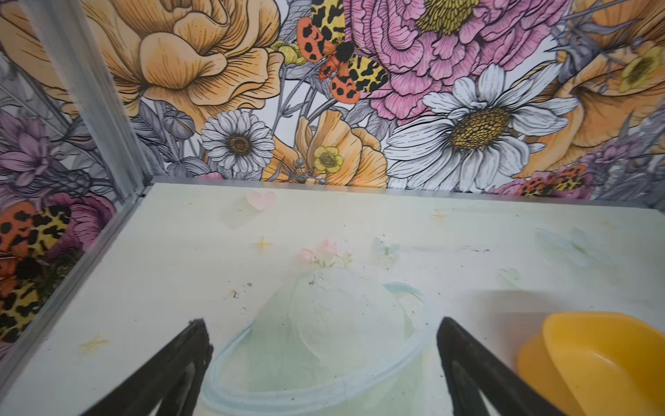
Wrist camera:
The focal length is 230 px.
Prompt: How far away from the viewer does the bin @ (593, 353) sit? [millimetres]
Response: 293mm.

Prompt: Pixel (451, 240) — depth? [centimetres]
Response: 41.8cm.

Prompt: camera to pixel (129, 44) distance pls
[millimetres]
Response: 332mm.

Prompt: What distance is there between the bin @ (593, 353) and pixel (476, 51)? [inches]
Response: 16.3in.

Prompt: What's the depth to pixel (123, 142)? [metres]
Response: 0.393m.

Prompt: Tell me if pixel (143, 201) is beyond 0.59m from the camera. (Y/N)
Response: N.

